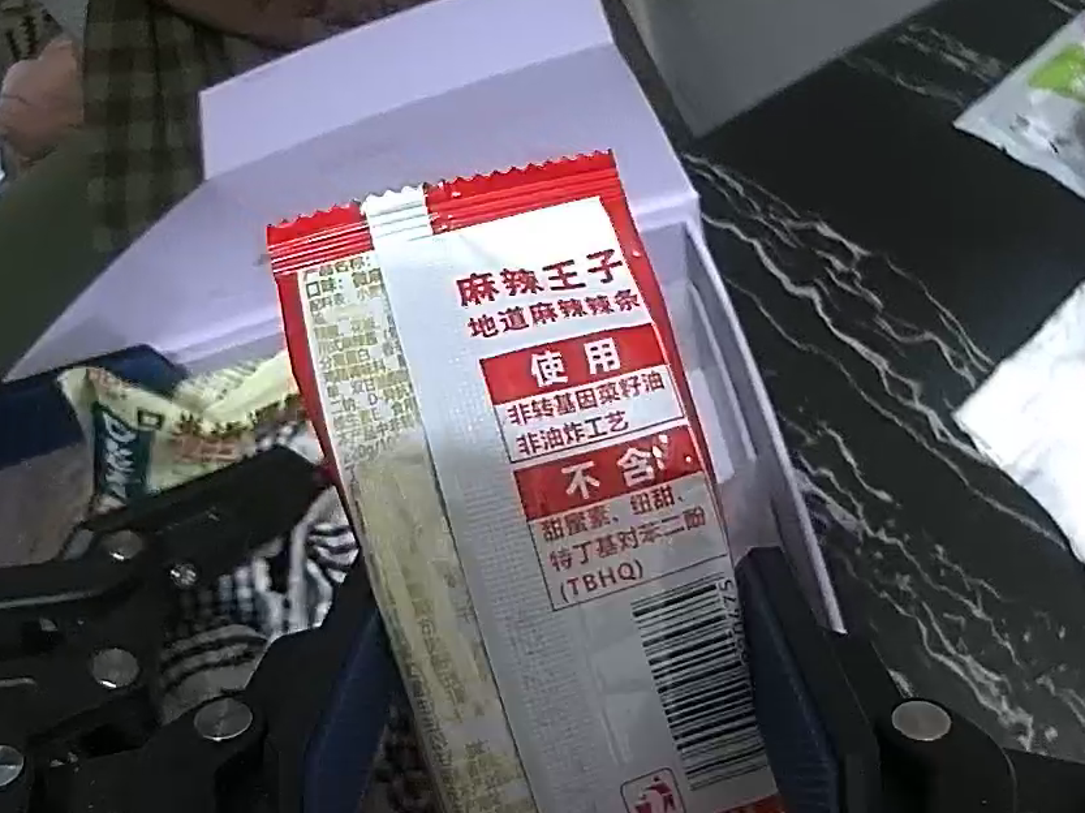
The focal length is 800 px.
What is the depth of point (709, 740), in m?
0.10
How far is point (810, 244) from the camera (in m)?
0.24
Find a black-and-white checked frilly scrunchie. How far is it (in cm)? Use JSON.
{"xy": [231, 616], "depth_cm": 13.4}
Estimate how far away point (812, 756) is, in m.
0.08
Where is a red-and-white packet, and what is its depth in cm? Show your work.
Pixel: (483, 347)
Edge pixels: (393, 647), (726, 541)
Span in the image = √((726 − 393)² + (647 − 541)²) = 349 px
Physical span ≈ 4.9 cm
Depth = focal length × physical span / span in the image = 800 × 4.9 / 349 = 11.2 cm
